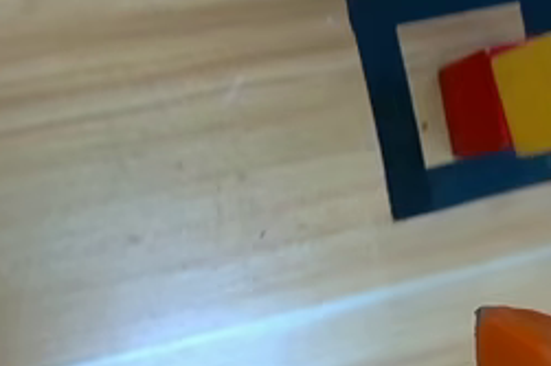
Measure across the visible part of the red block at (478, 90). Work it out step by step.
Actual size ≈ 4.2 cm
Edges: (478, 53), (478, 154)
Apparent size = 154 - 53 = 101 px
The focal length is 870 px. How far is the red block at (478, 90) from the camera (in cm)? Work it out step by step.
Depth = focal length · actual size / apparent size = 870 · 4.2 / 101 = 36.2 cm
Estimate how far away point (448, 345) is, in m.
0.382
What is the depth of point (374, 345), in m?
0.374
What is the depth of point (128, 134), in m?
0.350
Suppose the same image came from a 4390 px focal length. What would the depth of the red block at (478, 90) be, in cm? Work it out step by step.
Depth = focal length · actual size / apparent size = 4390 · 4.2 / 101 = 182.6 cm
